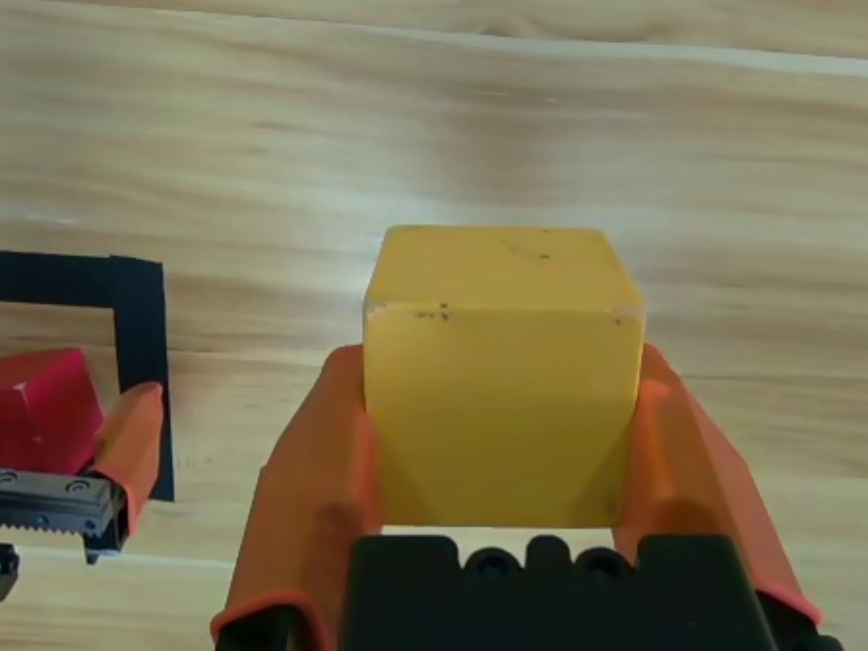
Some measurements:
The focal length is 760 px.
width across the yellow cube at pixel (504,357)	0.04 m
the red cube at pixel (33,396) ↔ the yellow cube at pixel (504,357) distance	0.21 m
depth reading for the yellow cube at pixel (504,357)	0.11 m
